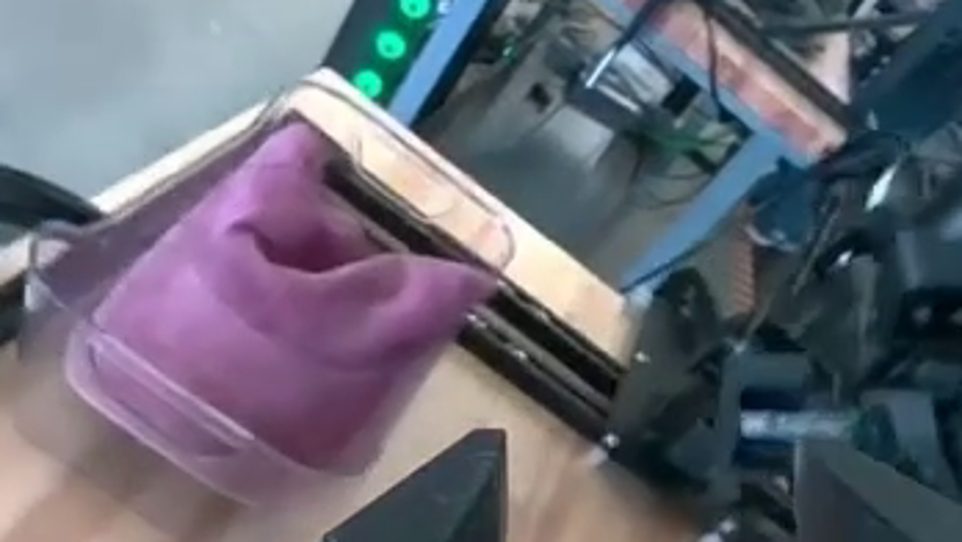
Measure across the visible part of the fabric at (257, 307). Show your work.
Physical span ≈ 15.3 cm
Endpoints: (163, 237), (397, 413)
Apparent span = √((397 - 163)² + (413 - 237)²) = 293 px
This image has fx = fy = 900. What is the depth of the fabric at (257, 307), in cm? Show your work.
Depth = focal length × physical span / apparent span = 900 × 15.3 / 293 = 47.0 cm
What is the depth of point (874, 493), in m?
0.089
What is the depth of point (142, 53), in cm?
193.8
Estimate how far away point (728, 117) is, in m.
1.679
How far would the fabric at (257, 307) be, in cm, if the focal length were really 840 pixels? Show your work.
Depth = focal length × physical span / apparent span = 840 × 15.3 / 293 = 43.9 cm
